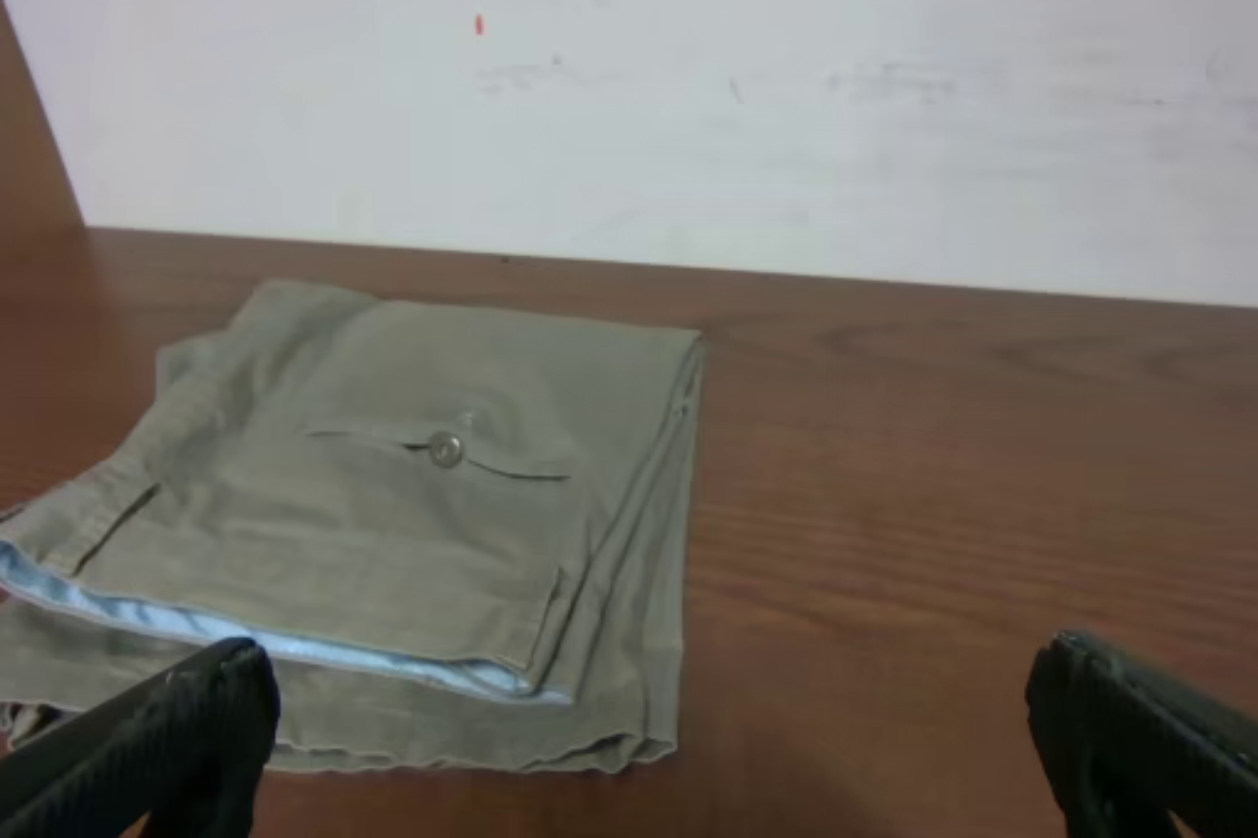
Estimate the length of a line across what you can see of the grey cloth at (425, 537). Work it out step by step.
True span ≈ 25.2 cm
Edges: (32, 500), (680, 562)
Apparent span = √((680 - 32)² + (562 - 500)²) = 651 px
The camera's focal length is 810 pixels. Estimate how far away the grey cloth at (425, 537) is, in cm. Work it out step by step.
Distance = focal length · true span / apparent span = 810 · 25.2 / 651 = 31.4 cm
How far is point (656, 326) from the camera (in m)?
0.53
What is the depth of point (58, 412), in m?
0.43
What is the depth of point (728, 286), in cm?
58.8
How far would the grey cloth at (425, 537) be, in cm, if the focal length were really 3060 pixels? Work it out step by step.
Distance = focal length · true span / apparent span = 3060 · 25.2 / 651 = 118.5 cm
